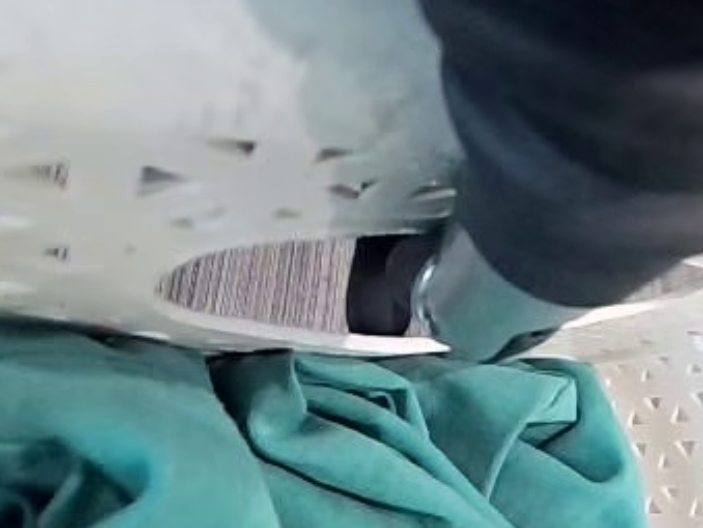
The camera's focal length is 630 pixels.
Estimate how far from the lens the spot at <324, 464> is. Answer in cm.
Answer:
It's about 12.5 cm away.
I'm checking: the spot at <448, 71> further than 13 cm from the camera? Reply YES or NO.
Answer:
NO
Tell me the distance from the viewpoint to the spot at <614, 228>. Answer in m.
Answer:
It's roughly 0.064 m from the lens.
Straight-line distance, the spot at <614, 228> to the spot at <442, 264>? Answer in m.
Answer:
Looks like 0.035 m.
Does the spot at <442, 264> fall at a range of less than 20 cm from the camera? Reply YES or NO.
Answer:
YES
